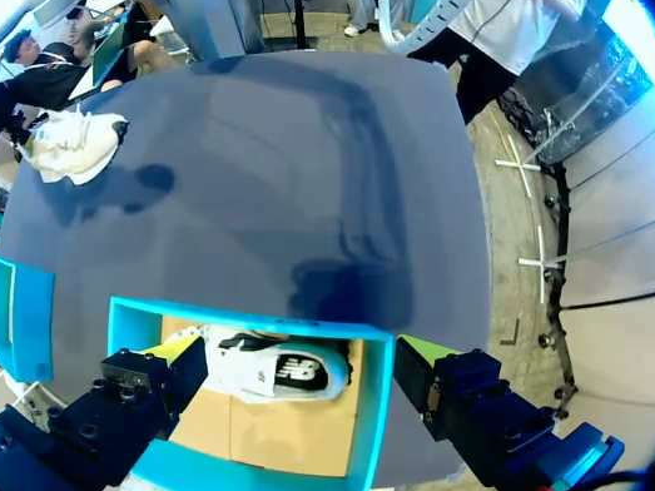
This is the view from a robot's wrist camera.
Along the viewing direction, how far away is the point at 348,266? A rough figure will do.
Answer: Approximately 43 cm.
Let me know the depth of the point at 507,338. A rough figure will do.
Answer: Somewhere near 111 cm.
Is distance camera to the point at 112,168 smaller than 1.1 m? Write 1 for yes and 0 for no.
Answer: 1
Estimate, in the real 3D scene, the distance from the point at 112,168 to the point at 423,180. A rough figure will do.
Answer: That's roughly 72 cm.
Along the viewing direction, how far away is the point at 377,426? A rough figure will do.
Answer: Roughly 25 cm.
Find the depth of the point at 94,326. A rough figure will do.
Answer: That's 39 cm.
